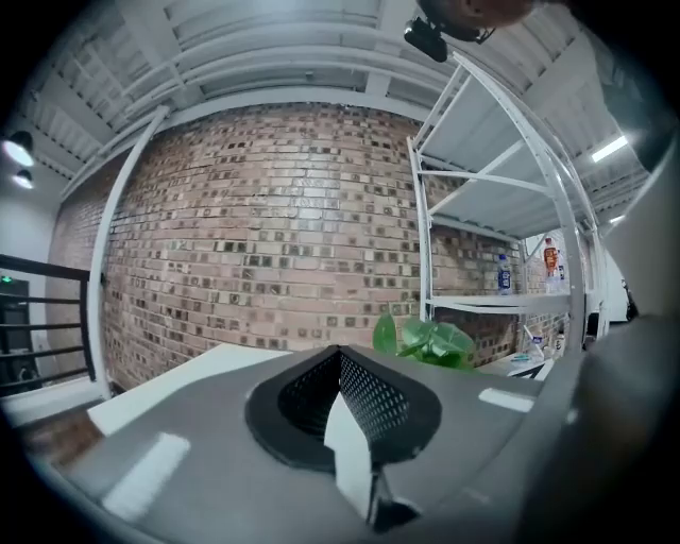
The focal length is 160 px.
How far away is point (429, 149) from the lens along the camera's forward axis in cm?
73.1

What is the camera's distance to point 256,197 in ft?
2.32

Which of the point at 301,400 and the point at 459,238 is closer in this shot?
the point at 301,400

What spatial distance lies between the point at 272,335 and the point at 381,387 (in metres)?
0.69

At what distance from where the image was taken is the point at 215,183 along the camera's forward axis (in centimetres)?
69.5

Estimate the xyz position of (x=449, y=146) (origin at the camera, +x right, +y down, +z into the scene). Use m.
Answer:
(0.624, -0.710, 0.669)

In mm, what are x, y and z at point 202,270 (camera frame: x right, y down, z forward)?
(-667, 0, 635)

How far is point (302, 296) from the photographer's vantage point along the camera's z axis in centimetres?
66.9

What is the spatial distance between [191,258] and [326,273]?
2.278 feet

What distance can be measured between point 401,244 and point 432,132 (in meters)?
0.65

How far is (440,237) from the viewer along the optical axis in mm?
777

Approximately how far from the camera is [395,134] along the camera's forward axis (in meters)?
0.85

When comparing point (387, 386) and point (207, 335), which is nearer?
point (387, 386)

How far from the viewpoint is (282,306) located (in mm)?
656

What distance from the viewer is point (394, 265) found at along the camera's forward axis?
73.0 centimetres

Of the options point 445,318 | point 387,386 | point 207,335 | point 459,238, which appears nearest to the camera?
point 387,386

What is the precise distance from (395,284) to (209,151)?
137.9cm

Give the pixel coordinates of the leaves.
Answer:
[425,341]
